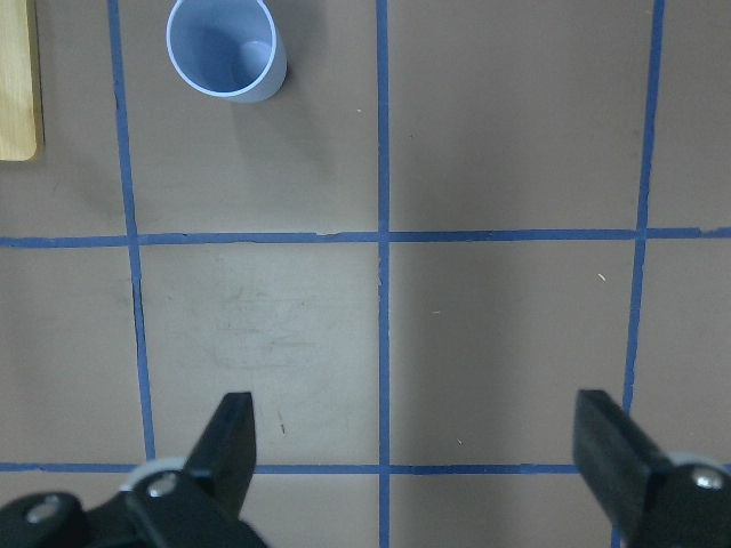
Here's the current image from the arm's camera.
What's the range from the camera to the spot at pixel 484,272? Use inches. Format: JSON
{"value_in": 19.8}
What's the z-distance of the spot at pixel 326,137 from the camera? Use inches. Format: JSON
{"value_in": 19.1}
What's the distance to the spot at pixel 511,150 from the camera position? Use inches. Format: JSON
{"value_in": 19.0}
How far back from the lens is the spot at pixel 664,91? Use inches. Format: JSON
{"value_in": 18.5}
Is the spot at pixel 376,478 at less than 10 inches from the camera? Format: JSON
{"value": false}
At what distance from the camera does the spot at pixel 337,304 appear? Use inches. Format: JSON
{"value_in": 20.1}
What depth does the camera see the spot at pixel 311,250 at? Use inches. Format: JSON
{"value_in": 19.8}
